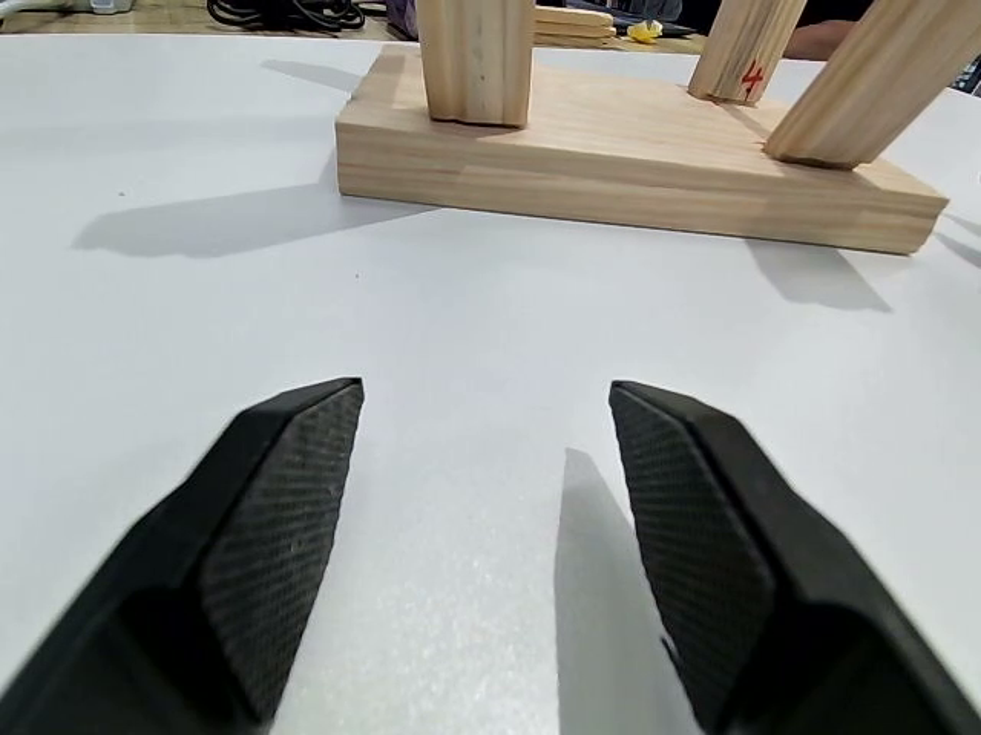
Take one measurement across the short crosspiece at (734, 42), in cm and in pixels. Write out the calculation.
True span ≈ 4.1 cm
Edge pixels: (711, 33), (777, 59)
Apparent span = sqrt((777 - 711)^2 + (59 - 33)^2) = 71 px
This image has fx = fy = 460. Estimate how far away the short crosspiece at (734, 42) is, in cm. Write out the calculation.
Distance from the camera = focal length * true span / apparent span = 460 * 4.1 / 71 = 26.6 cm
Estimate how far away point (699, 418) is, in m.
0.070
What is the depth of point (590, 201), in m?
0.191
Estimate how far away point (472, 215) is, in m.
0.188
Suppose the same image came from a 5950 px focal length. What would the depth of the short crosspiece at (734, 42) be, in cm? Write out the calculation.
Distance from the camera = focal length * true span / apparent span = 5950 * 4.1 / 71 = 343.6 cm
